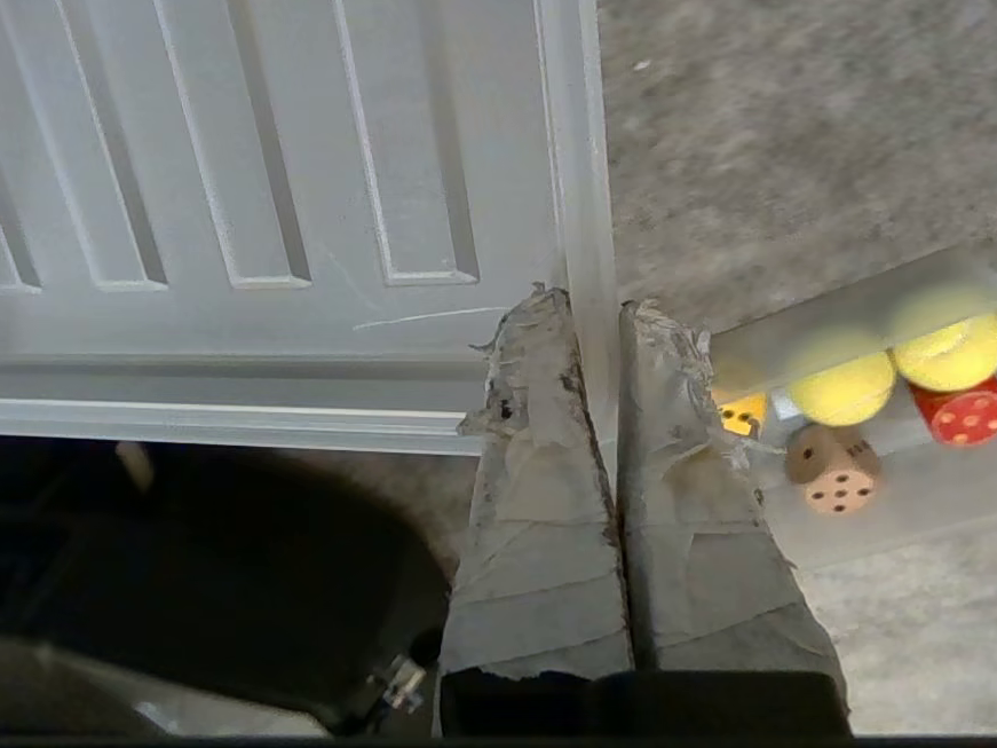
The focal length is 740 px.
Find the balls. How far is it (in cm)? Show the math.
Location: (840, 386)
Edges: (799, 411), (895, 377)
Size in the image = √((895 − 799)² + (411 − 377)²) = 102 px
Physical size ≈ 6.2 cm
Depth = focal length × physical size / size in the image = 740 × 6.2 / 102 = 45.0 cm
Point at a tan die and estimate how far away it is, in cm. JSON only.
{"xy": [831, 470], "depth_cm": 51.6}
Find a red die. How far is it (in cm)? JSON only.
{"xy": [964, 410], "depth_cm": 47.3}
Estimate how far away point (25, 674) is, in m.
0.369
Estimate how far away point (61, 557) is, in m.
0.404
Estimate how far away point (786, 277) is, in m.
0.486
